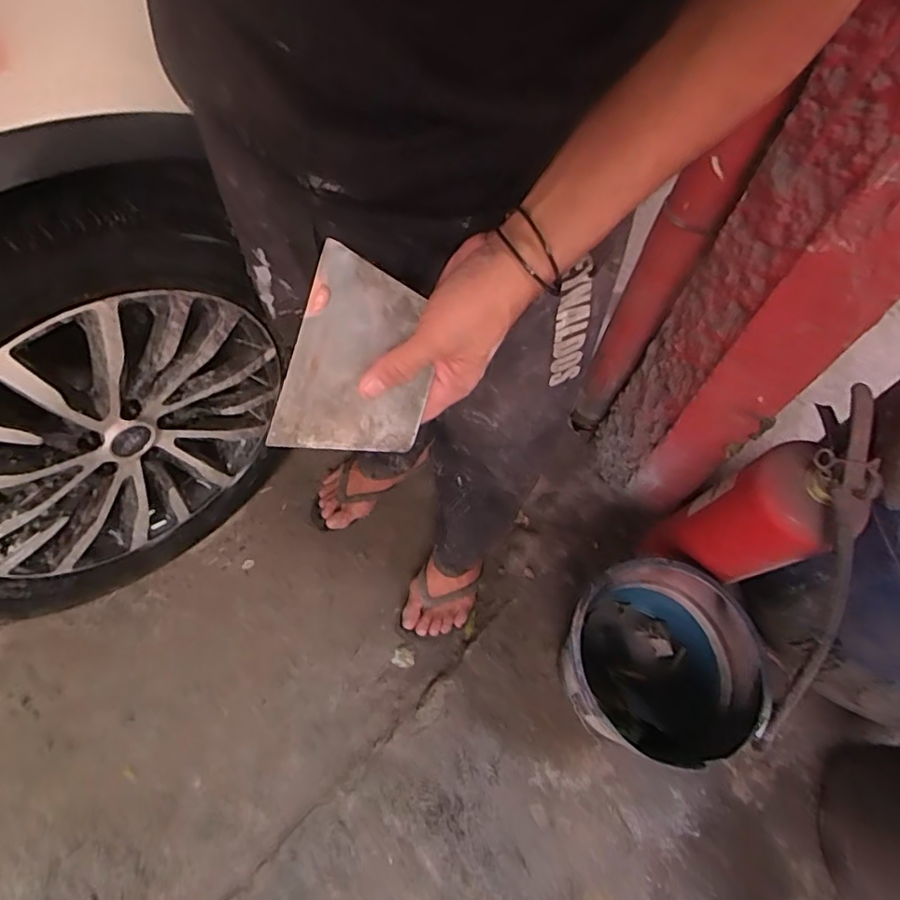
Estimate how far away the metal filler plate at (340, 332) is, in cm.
39.4
